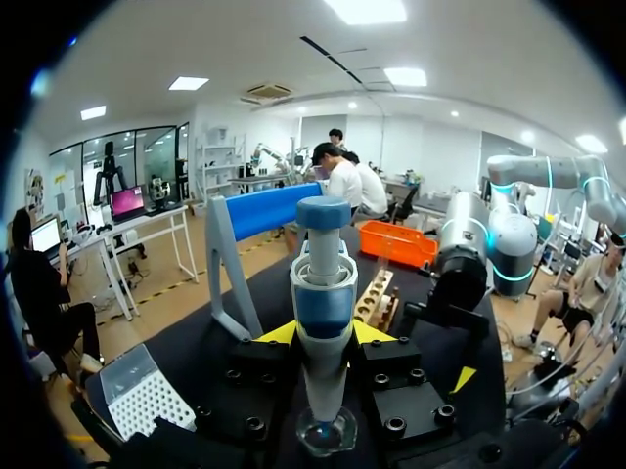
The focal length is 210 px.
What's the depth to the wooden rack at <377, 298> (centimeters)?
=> 37.9 centimeters
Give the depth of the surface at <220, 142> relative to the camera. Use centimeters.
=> 393.8 centimeters
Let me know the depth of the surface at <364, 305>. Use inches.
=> 14.1 inches
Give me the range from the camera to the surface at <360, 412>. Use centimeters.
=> 23.4 centimeters
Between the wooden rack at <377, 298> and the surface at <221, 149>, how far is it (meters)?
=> 4.996 meters
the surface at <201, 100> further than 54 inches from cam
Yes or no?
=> yes
